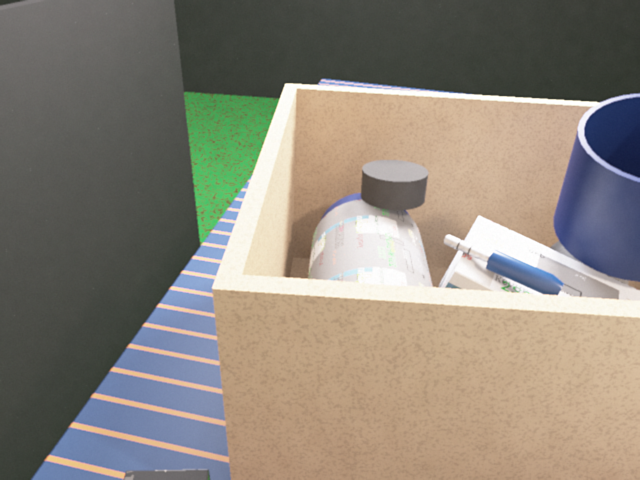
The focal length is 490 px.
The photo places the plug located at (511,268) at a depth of 28.3 cm.
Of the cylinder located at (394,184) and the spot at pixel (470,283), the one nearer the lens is the spot at pixel (470,283).
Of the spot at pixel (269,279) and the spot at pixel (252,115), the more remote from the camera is the spot at pixel (252,115).
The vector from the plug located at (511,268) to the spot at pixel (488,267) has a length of 1.3 cm.
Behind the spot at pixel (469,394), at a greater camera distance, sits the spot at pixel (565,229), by 11.2 cm.
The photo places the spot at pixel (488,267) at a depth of 29.2 cm.
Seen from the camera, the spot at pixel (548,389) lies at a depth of 20.5 cm.
